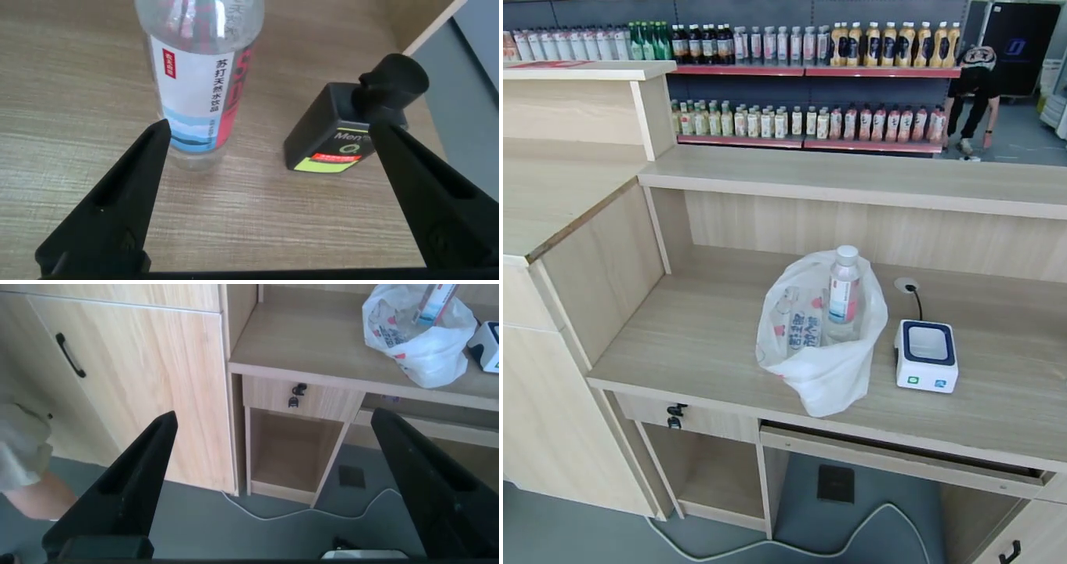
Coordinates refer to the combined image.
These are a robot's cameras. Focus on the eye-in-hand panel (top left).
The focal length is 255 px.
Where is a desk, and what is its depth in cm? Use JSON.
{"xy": [62, 148], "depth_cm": 20.6}
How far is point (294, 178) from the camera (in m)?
0.24
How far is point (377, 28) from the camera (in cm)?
35.3
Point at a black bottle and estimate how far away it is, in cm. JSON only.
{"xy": [331, 133], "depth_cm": 17.8}
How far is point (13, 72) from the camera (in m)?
0.22
